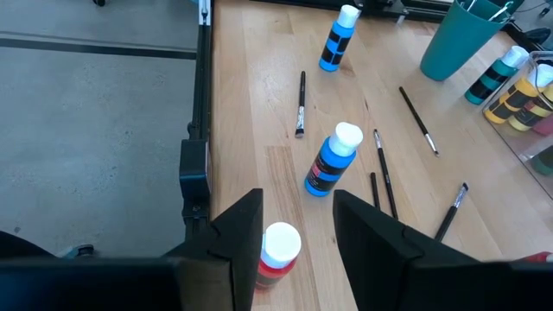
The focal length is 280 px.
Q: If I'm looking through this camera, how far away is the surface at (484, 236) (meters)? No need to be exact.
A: 0.34 meters
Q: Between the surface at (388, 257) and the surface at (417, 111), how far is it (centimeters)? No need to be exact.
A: 45 centimeters
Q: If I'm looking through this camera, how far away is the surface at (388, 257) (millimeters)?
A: 65 millimeters
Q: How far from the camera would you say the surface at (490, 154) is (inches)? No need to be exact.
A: 17 inches
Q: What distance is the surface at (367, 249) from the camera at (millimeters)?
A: 76 millimeters
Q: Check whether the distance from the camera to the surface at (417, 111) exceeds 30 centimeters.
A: yes
